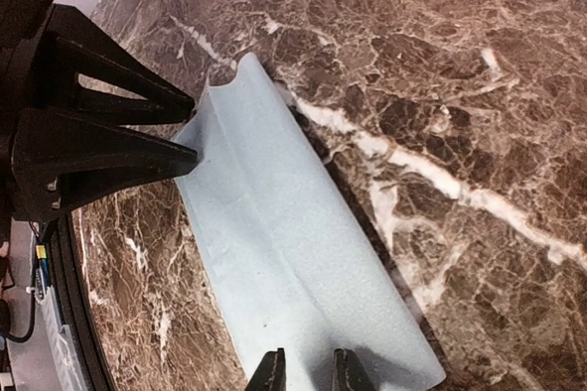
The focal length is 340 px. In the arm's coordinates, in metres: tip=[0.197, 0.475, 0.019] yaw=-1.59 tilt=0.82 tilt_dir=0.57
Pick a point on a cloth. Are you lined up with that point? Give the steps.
Cloth: at (289, 241)
Spot straight below the gripper: (321, 359)
Error right in the picture ≈ -0.012 m
Error up in the picture ≈ 0.039 m
Picture right, in the arm's axes = (cos(yaw), sin(yaw)) = (cos(-1.59), sin(-1.59)) = (-0.019, -1.000)
Picture up, in the arm's axes = (-sin(yaw), cos(yaw)) = (1.000, -0.019)
Move = error right × picture right + error up × picture up = -0.012 × (-0.019, -1.000) + 0.039 × (1.000, -0.019) = (0.039, 0.011) m
Goal = tip + move = (0.197, 0.475) + (0.039, 0.011) = (0.236, 0.486) m
Distance to move = √(0.039² + 0.011²) = 0.041 m
Lined up (within 0.02 m)? 0.041 ≥ 0.02, so no
